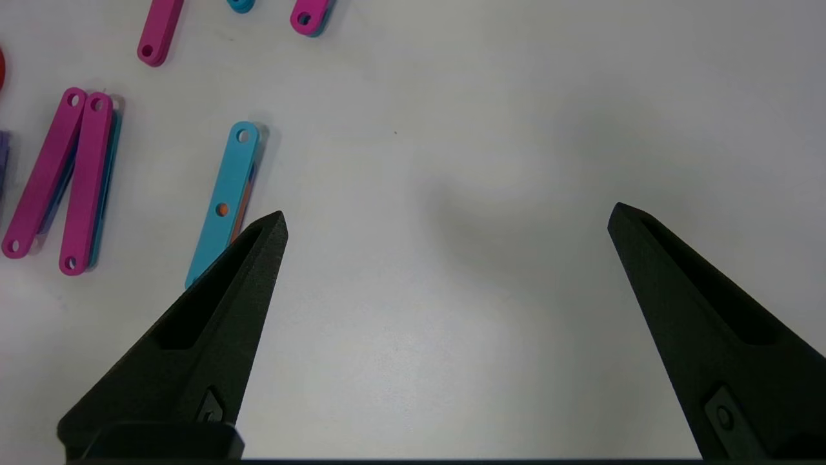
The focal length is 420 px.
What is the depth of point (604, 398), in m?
0.238
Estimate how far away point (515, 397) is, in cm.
24.6
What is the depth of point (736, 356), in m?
0.074
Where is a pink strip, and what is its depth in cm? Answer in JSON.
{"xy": [39, 192], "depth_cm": 29.5}
